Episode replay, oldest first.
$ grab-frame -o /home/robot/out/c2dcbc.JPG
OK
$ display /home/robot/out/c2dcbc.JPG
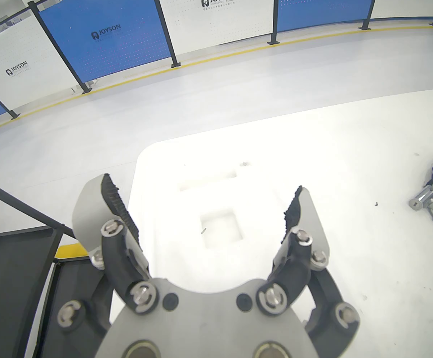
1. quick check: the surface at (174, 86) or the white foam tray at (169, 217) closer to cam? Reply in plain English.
The white foam tray at (169, 217).
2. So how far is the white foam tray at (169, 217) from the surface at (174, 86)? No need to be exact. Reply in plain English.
The distance is about 2.2 m.
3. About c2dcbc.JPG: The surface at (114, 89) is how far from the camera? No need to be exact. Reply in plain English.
Depth: 2.3 m.
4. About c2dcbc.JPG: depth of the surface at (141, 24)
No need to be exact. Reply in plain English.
About 2.0 m.
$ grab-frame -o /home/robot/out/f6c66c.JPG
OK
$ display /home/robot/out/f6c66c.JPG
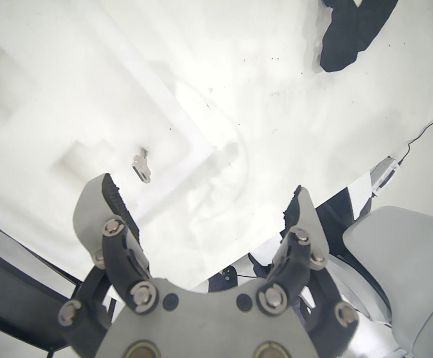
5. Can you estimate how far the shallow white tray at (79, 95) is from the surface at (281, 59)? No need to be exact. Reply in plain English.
Estimated: 0.2 m.
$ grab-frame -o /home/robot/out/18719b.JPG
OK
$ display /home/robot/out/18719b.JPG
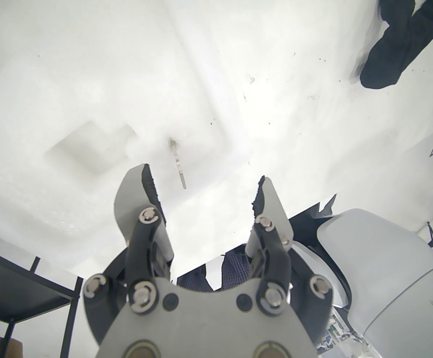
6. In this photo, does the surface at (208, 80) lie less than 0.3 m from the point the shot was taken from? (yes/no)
yes
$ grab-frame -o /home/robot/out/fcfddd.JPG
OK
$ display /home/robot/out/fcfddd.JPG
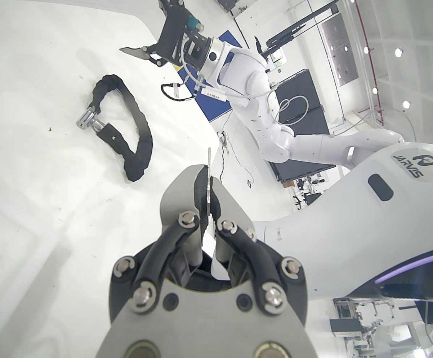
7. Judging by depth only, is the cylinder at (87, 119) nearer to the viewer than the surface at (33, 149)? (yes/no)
no
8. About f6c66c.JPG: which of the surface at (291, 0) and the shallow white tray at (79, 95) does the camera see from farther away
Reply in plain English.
I think the surface at (291, 0).
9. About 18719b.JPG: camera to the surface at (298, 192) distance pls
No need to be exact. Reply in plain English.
Its depth is about 0.3 m.
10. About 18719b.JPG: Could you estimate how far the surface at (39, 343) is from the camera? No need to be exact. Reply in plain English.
The surface at (39, 343) sits about 1.5 m away.
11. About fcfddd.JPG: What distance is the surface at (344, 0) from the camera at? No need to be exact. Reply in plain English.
Approximately 3.8 m.
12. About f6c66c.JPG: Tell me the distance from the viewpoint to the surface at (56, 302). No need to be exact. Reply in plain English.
The camera is 0.5 m from the surface at (56, 302).
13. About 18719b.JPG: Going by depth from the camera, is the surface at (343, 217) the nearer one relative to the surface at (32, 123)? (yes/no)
no
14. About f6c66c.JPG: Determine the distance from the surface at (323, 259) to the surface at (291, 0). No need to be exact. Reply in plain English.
Best guess: 0.2 m.
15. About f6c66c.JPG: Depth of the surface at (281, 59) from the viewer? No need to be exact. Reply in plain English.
The depth is 0.2 m.
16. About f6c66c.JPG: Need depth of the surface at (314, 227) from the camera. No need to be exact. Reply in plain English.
It's about 0.1 m away.
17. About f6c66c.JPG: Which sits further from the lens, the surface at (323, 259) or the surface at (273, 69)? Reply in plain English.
The surface at (273, 69) is farther.
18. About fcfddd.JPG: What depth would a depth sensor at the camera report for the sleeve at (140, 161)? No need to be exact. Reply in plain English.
0.4 m.
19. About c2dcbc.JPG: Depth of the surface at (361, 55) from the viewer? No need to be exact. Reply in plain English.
Close to 1.8 m.
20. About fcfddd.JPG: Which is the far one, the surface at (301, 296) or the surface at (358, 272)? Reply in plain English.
Farther: the surface at (358, 272)
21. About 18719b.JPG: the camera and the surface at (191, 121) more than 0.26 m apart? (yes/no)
no
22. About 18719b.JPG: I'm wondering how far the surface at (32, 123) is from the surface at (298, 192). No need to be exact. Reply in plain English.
Just about 0.3 m.
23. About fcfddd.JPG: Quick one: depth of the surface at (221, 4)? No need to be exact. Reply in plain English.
Roughly 5.0 m.
